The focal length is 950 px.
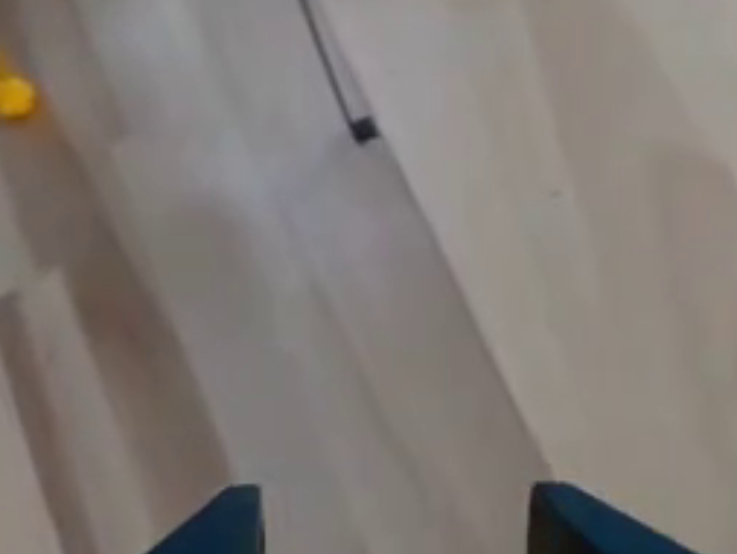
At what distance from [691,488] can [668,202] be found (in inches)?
3.17

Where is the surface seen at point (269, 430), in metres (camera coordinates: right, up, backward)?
(-0.045, -0.069, -0.420)

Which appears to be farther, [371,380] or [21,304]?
[21,304]

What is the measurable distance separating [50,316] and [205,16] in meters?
0.17

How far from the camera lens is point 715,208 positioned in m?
0.27

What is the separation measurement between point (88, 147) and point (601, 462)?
324 mm

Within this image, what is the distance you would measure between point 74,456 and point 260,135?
0.582 feet

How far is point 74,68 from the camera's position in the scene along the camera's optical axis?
0.49 meters

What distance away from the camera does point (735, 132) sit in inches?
10.93

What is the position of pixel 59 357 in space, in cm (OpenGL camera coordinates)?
(-14.9, -3.9, -44.5)

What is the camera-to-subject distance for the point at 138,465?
0.42 meters

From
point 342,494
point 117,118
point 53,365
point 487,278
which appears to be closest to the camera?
point 487,278

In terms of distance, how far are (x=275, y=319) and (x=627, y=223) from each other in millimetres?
203

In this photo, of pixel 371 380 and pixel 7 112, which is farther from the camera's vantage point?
pixel 7 112

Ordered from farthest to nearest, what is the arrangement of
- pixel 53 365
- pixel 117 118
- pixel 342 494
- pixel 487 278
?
pixel 117 118 → pixel 53 365 → pixel 342 494 → pixel 487 278

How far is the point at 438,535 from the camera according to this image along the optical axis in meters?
0.40

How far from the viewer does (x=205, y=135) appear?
0.47 meters

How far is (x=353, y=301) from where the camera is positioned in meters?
0.43

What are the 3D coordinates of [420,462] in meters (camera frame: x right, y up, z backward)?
(0.022, -0.081, -0.407)

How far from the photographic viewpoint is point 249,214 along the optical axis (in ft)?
1.49

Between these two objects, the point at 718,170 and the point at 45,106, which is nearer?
the point at 718,170

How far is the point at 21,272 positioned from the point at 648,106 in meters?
0.31

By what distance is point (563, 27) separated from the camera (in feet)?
0.97
